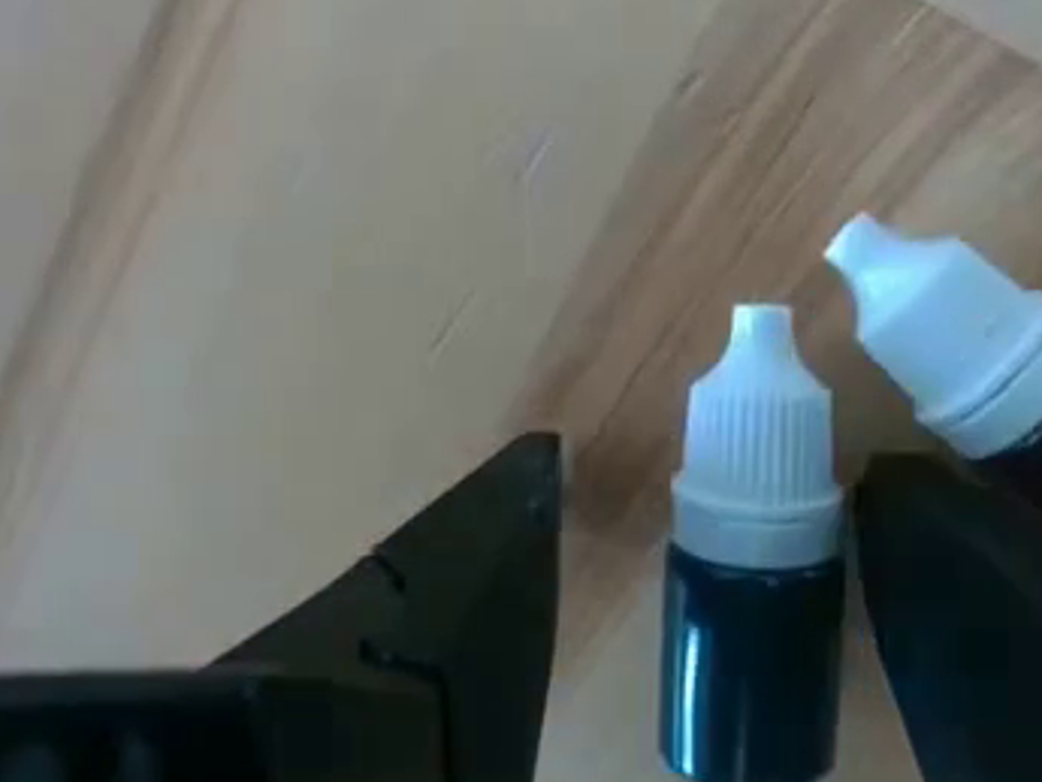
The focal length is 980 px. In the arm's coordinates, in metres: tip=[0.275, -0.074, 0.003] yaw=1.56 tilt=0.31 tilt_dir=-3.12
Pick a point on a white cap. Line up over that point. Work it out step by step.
White cap: pixel (968, 339)
Where the gripper would land: (720, 481)
Offset right in the image ≈ 0.023 m
Offset up in the image ≈ 0.017 m
Image right, in the arm's axes = (cos(yaw), sin(yaw)) = (cos(1.56), sin(1.56)) = (0.011, 1.000)
Image up, in the arm's axes = (-sin(yaw), cos(yaw)) = (-1.000, 0.011)
Move = offset right × image right + offset up × image up = 0.023 × (0.011, 1.000) + 0.017 × (-1.000, 0.011) = (-0.017, 0.023) m
Goal = tip + move = (0.275, -0.074) + (-0.017, 0.023) = (0.258, -0.051) m
Distance to move = √((-0.017)² + 0.023²) = 0.029 m
Lined up before moving (within 0.02 m)? 0.029 ≥ 0.02, so no
